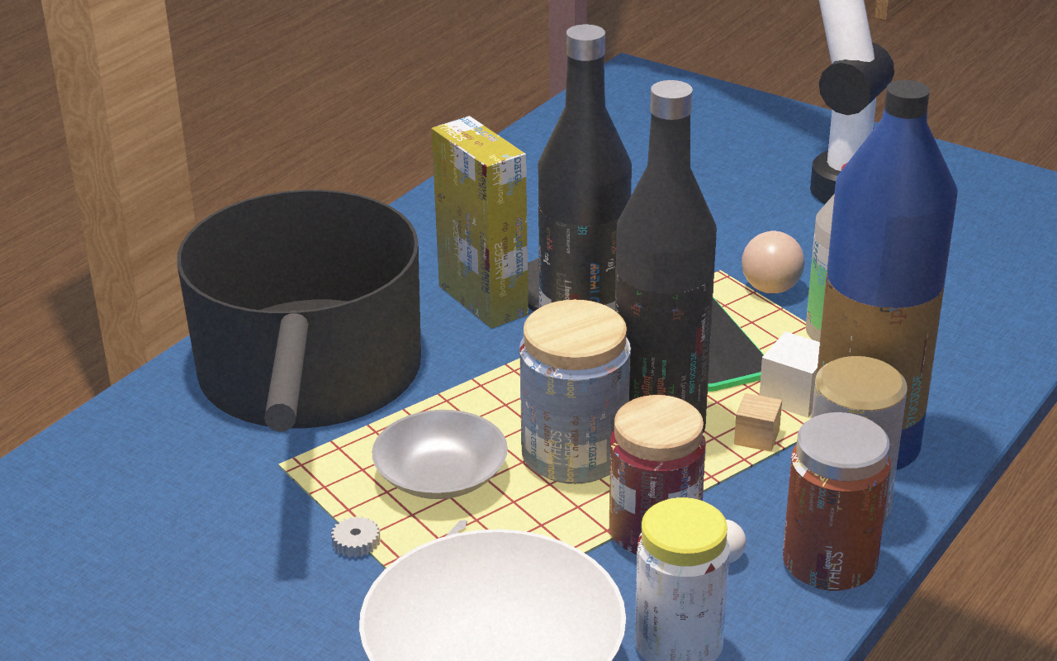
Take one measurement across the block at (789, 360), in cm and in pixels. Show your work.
Real size ≈ 6.3 cm
Opposite edges: (784, 409), (793, 334)
Size in pixels = √((793 − 784)² + (409 − 334)²) = 76 px
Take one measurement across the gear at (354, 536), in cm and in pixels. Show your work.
Real size ≈ 3.5 cm
Opposite edges: (331, 539), (379, 534)
Size in pixels = √((379 − 331)² + (539 − 534)²) = 48 px
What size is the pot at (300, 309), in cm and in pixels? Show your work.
Real size ≈ 19.1 cm
Opposite edges: (188, 328), (419, 289)
Size in pixels = √((419 − 188)² + (328 − 289)²) = 234 px
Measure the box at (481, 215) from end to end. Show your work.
Real size ≈ 18.1 cm
Opposite edges: (477, 121), (487, 325)
Size in pixels = √((487 − 477)² + (325 − 121)²) = 204 px
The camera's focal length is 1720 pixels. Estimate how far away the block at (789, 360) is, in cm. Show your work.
Depth = focal length × real size / size in pixels = 1720 × 6.3 / 76 = 142.6 cm
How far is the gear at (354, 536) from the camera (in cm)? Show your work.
Depth = focal length × real size / size in pixels = 1720 × 3.5 / 48 = 125.4 cm
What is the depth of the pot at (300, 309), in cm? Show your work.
Depth = focal length × real size / size in pixels = 1720 × 19.1 / 234 = 140.4 cm
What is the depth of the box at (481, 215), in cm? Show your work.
Depth = focal length × real size / size in pixels = 1720 × 18.1 / 204 = 152.6 cm
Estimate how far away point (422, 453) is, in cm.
137.2
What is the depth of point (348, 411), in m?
1.415
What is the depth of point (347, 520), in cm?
129.6
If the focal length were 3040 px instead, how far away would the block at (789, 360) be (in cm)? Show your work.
Depth = focal length × real size / size in pixels = 3040 × 6.3 / 76 = 252.0 cm
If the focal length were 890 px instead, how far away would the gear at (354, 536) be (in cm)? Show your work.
Depth = focal length × real size / size in pixels = 890 × 3.5 / 48 = 64.9 cm
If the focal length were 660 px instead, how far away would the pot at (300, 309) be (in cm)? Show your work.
Depth = focal length × real size / size in pixels = 660 × 19.1 / 234 = 53.9 cm
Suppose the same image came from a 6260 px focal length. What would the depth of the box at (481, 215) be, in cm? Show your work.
Depth = focal length × real size / size in pixels = 6260 × 18.1 / 204 = 555.4 cm
